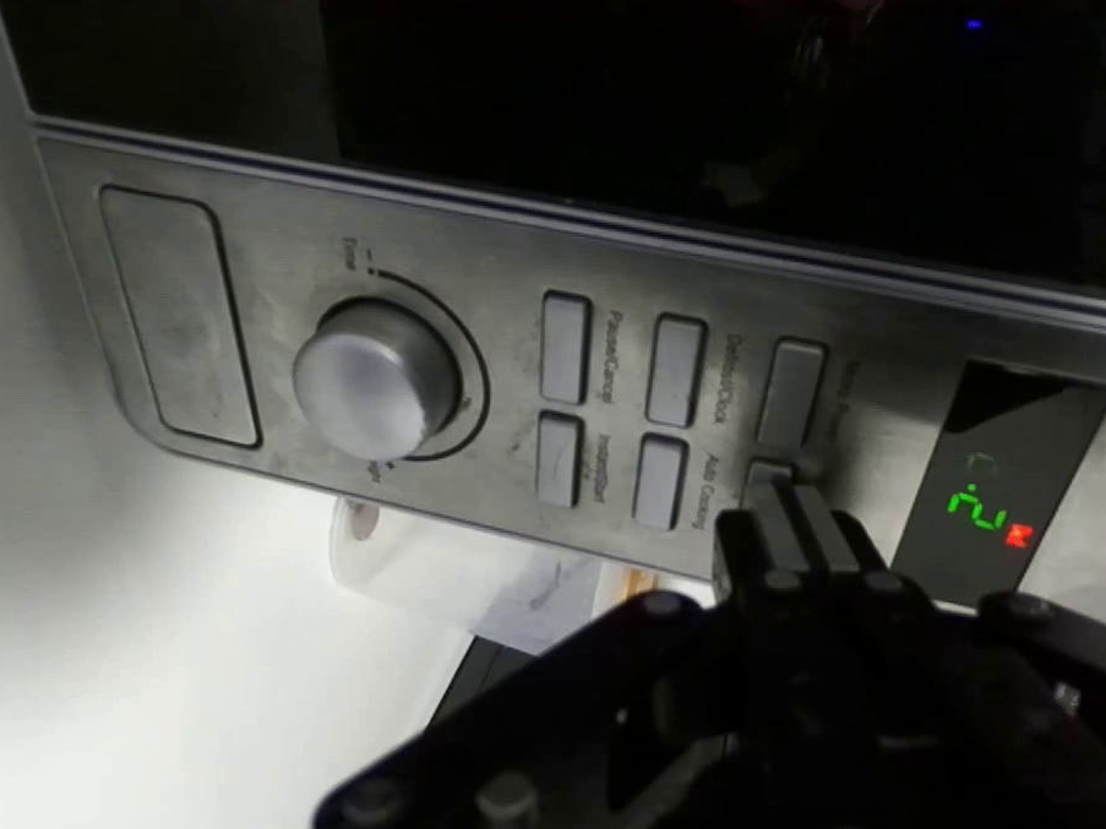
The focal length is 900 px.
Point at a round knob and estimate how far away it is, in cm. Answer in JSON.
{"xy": [377, 375], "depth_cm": 17.2}
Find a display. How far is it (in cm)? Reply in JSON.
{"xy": [1025, 418], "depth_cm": 15.2}
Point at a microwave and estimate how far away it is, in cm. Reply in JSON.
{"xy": [551, 265], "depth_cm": 15.9}
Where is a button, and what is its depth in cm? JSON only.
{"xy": [682, 332], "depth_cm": 16.0}
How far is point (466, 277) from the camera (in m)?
0.17
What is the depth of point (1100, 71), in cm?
12.3
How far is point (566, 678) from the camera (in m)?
0.11
